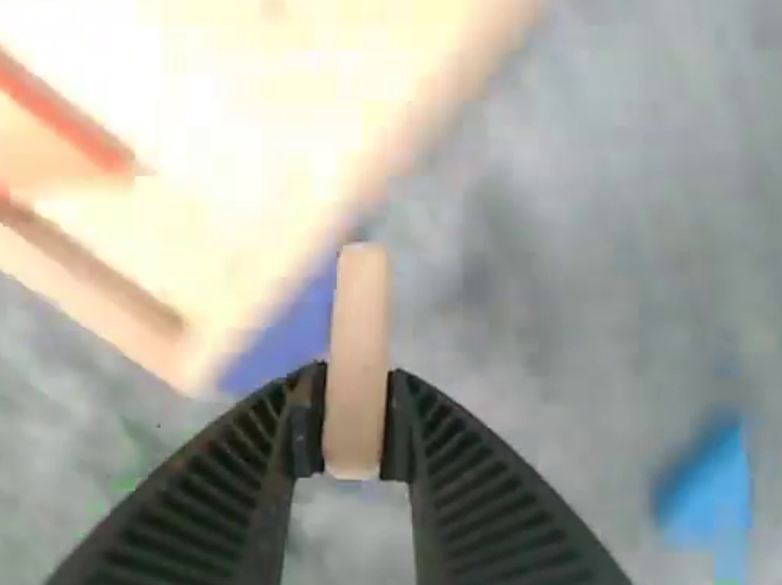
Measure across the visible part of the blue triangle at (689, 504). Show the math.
True size ≈ 2.8 cm
Edge pixels: (656, 504), (751, 504)
Size in the image = 751 − 656 = 95 px
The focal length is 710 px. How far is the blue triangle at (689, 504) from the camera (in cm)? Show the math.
Distance = focal length × true size / size in the image = 710 × 2.8 / 95 = 20.9 cm
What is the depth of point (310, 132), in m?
0.153
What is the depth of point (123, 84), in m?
0.148
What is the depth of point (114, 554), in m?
0.084
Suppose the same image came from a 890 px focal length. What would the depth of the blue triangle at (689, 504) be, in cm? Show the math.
Distance = focal length × true size / size in the image = 890 × 2.8 / 95 = 26.2 cm
